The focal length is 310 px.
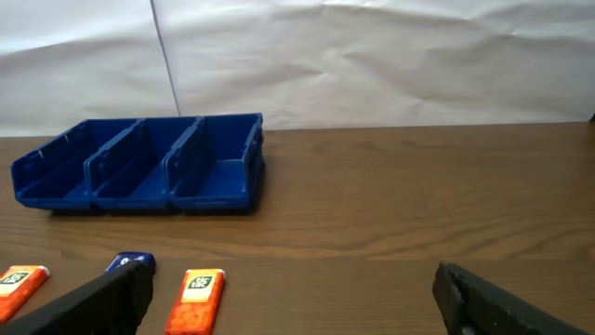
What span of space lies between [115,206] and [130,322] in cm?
34.1

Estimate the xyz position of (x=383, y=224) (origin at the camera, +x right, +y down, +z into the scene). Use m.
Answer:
(0.104, 0.065, 0.363)

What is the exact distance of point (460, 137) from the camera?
1.793 ft

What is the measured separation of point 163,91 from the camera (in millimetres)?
555

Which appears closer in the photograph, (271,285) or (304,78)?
(271,285)

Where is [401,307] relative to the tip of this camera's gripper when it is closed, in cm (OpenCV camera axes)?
(9.3, 9.1, 16.9)

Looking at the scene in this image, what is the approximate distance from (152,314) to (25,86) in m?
0.581

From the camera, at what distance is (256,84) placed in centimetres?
53.0

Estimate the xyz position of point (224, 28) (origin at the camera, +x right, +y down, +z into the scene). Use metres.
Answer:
(-0.116, -0.230, 0.491)

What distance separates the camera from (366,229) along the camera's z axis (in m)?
0.358

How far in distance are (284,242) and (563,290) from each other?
267 mm

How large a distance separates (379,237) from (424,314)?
97mm

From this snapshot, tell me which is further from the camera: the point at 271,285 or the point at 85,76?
the point at 85,76

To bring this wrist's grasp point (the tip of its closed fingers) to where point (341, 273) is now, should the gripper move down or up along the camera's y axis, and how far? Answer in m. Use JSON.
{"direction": "down", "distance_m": 0.072}

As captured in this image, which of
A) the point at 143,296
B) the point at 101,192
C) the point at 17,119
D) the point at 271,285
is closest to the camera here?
the point at 143,296

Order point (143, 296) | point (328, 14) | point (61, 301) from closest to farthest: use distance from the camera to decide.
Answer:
point (61, 301)
point (143, 296)
point (328, 14)

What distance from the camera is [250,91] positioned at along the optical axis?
1.764 ft

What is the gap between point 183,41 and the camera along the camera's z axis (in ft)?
1.665

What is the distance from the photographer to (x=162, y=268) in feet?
1.049

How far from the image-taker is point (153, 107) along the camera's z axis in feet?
1.881

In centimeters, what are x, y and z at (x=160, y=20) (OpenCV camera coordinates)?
(-22.2, -24.6, 49.4)

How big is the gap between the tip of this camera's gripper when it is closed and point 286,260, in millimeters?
232

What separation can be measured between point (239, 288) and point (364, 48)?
399 mm

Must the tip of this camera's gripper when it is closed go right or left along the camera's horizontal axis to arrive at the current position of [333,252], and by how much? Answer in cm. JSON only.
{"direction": "right", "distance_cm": 4.0}

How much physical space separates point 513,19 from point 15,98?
90.8 cm

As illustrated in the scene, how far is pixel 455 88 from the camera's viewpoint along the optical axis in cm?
51.1
